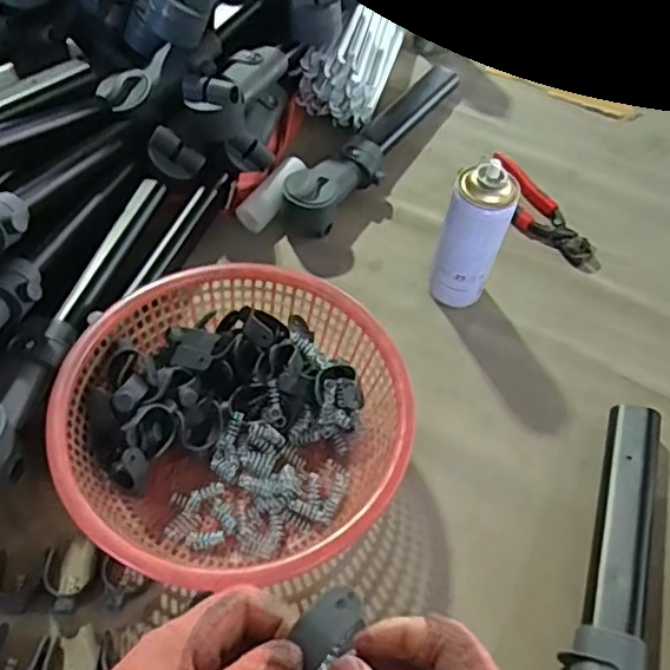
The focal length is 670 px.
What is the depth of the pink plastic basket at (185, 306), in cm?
61.5
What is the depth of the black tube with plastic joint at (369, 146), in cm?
88.7
